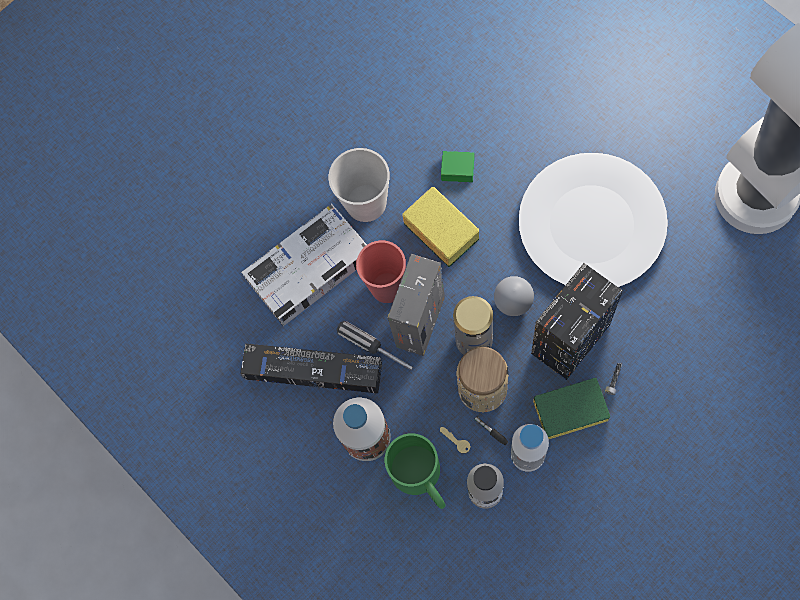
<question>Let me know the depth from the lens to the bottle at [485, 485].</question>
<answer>~1.45 m.</answer>
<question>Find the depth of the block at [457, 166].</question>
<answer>~1.70 m.</answer>
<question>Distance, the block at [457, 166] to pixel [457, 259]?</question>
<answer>~0.14 m.</answer>
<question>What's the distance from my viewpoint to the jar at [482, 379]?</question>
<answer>~1.51 m.</answer>
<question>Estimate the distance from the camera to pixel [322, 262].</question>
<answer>~1.65 m.</answer>
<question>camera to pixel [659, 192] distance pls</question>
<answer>~1.67 m.</answer>
